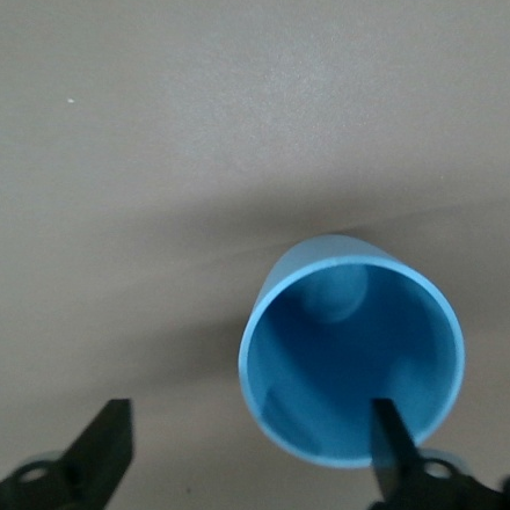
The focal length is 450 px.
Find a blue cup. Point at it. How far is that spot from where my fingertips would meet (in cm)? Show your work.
Where the fingertips would meet: pixel (251, 412), depth ~ 16.4 cm
Blue cup: pixel (349, 327), depth ~ 25.4 cm
Ahead = object depth - fingertip depth = 25.4 - 16.4 = 9.0 cm
Right of the fingertips ~ 5.0 cm
Down from the fingertips ~ -1.4 cm
Straight-line distance = sqrt(ahead**2 + right**2 + down**2) = sqrt(9.0**2 + 5.0**2 + (-1.4)**2) = 10.4 cm
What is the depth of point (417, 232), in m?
0.252
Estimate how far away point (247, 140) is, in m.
0.241
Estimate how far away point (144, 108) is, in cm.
23.7
